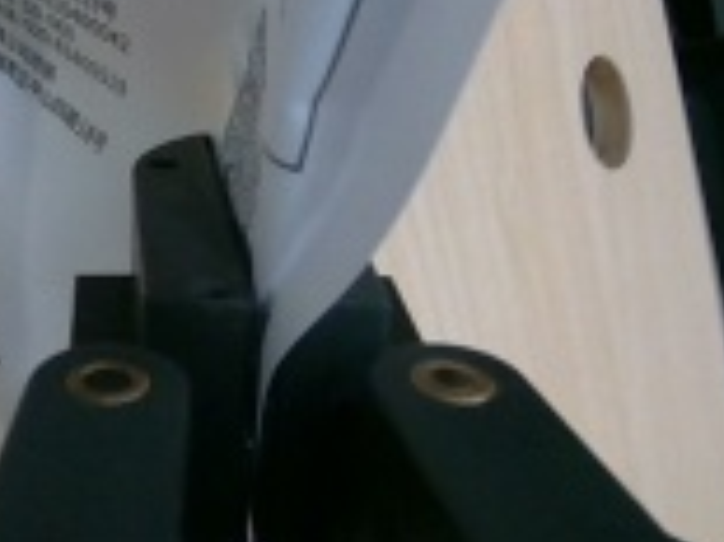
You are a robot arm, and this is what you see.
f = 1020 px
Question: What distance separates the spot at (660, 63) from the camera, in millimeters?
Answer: around 520 mm

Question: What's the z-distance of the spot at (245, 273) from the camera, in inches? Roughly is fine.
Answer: around 3 in

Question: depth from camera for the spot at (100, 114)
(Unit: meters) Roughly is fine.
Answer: around 0.12 m

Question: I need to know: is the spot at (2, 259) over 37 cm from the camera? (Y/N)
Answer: N

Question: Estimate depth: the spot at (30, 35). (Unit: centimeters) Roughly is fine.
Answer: around 12 cm

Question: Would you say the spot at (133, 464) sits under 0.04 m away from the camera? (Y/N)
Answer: N

